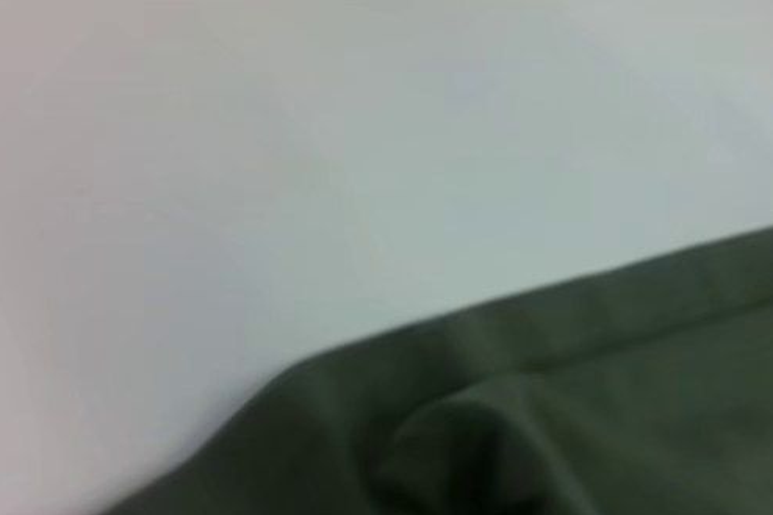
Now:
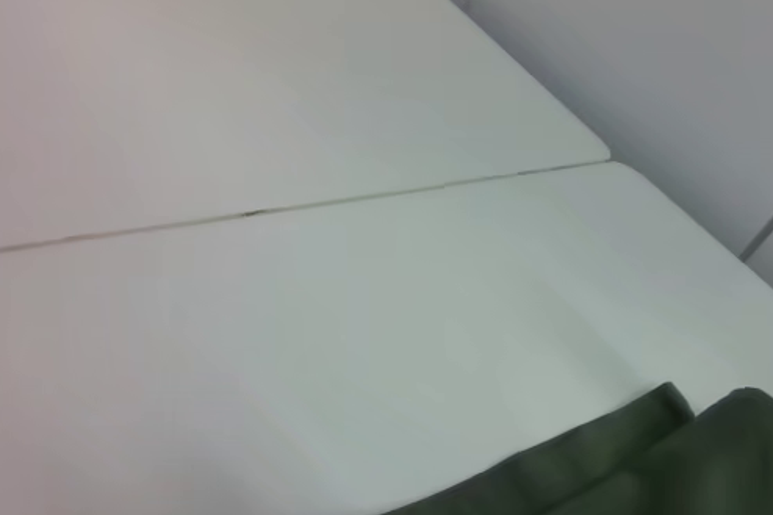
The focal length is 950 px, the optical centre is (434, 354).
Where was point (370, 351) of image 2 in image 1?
[640, 86]
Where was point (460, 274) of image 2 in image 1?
[733, 31]
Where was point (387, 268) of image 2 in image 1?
[656, 8]
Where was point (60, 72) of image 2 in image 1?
out of view
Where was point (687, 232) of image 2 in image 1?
out of view
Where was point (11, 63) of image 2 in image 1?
out of view
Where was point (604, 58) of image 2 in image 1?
out of view
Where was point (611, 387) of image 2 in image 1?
out of view
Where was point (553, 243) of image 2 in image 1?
out of view
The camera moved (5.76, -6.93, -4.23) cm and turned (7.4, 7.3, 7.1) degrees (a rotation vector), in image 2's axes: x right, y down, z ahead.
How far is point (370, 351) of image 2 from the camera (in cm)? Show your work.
In image 1: (640, 86)
Lens distortion: small
Corrected for the turn = (640, 86) rotated by (-7.4, -7.3, -7.1) degrees = (487, 203)
Disparity in y = 203 - 351 = -148 px
Pixels from centre = 203 - 354 = -151 px
Depth = (focal length * move down - pixels from centre * move ahead) / disparity = (950 * (-6.93) - (-151) * (-4.23)) / (-148) = (-6583.5 - 638.73) / (-148) = -7222.23 / (-148) = 48.8 cm
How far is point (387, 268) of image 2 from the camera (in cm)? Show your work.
In image 1: (656, 8)
Lens distortion: small
Corrected for the turn = (656, 8) rotated by (-7.4, -7.3, -7.1) degrees = (491, 130)
Disparity in y = 130 - 268 = -138 px
Pixels from centre = 130 - 354 = -224 px
Depth = (focal length * move down - pixels from centre * move ahead) / disparity = (950 * (-6.93) - (-224) * (-4.23)) / (-138) = (-6583.5 - 947.52) / (-138) = -7531.02 / (-138) = 54.6 cm
